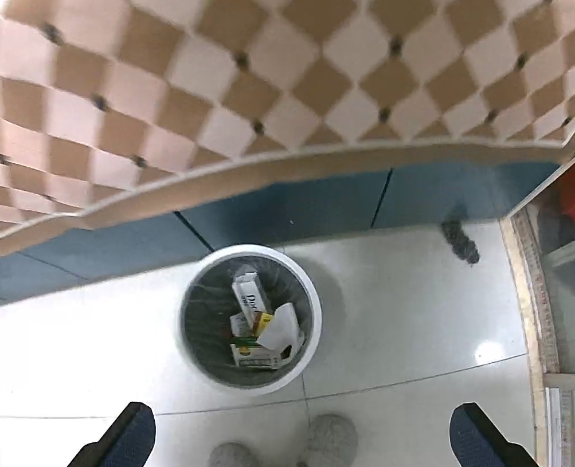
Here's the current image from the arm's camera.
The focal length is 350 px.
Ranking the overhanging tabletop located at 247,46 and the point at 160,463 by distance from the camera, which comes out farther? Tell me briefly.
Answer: The point at 160,463.
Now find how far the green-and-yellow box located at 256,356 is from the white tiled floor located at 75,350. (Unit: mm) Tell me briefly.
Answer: ~545 mm
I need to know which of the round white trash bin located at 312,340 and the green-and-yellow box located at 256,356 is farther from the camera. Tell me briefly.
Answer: My answer is the green-and-yellow box.
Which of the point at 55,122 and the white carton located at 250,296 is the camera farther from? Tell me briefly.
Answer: The white carton located at 250,296, it's more distant.
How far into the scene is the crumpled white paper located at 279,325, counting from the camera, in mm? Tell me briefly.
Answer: The depth is 611 mm.
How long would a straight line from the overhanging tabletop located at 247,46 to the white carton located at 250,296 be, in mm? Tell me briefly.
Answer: Roughly 488 mm in a straight line.
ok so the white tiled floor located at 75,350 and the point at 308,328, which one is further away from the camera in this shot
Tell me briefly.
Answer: It's the white tiled floor located at 75,350.
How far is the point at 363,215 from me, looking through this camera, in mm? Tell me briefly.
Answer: It's 668 mm away.
